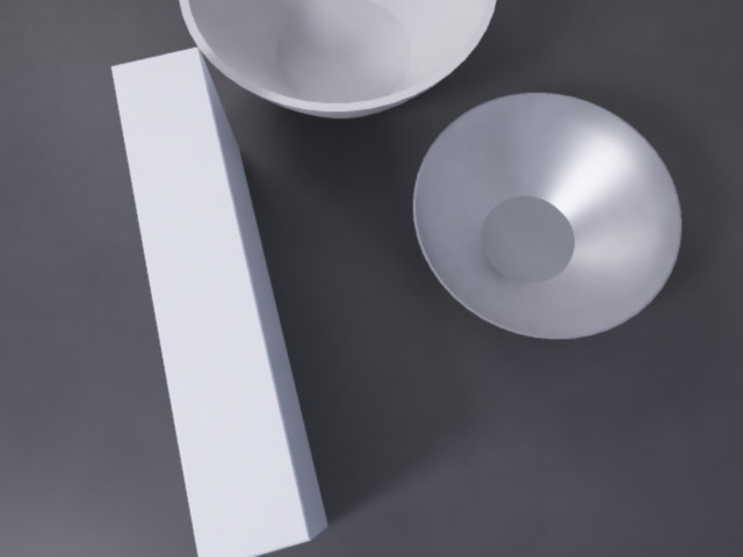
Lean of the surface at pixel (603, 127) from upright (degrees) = 35
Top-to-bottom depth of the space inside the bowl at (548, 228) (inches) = 1.8
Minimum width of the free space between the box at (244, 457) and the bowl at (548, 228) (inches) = 3.4
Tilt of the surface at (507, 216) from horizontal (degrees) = 0
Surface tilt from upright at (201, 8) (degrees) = 25
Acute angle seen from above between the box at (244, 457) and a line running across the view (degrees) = 75
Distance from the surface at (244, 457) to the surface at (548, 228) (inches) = 9.3
